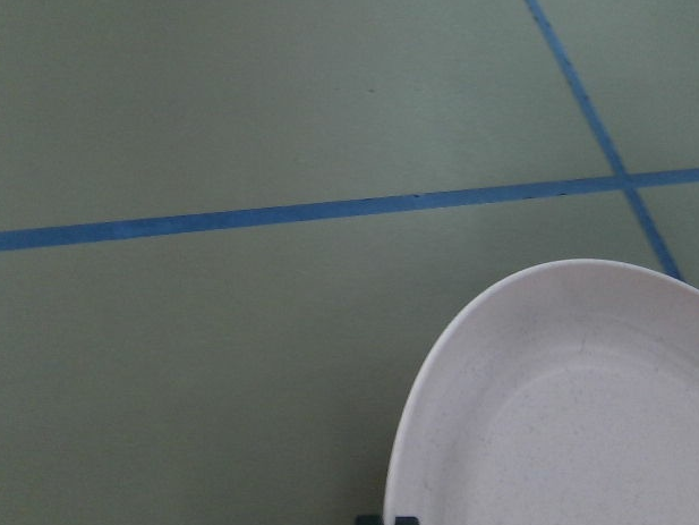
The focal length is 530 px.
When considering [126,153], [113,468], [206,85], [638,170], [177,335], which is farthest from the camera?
[638,170]

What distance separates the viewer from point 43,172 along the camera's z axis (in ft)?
0.814

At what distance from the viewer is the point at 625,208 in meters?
0.306

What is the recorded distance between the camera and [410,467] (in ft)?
0.609

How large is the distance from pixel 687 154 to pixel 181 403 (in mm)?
337

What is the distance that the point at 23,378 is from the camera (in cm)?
20.7

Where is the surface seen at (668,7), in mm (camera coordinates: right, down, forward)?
(252, -201, 412)

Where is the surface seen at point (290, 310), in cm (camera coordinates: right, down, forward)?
(-2.7, 2.2, 24.0)

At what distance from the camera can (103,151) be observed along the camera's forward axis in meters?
0.259

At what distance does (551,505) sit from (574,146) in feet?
0.691

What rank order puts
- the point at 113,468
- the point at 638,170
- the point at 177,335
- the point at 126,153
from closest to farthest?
the point at 113,468 → the point at 177,335 → the point at 126,153 → the point at 638,170

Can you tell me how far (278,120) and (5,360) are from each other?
0.171 metres

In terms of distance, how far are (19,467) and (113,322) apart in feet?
0.205

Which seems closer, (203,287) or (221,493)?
(221,493)

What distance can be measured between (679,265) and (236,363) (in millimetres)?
248

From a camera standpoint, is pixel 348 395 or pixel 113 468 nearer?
pixel 113 468

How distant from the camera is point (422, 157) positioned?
296 millimetres

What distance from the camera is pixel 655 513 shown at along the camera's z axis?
0.713ft

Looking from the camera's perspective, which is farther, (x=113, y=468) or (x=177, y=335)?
(x=177, y=335)

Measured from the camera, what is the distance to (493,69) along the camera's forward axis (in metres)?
0.340

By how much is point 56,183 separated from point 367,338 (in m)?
0.163

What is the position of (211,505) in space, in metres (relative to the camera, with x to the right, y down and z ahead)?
(-0.052, 0.092, 0.200)

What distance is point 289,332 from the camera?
23.5cm
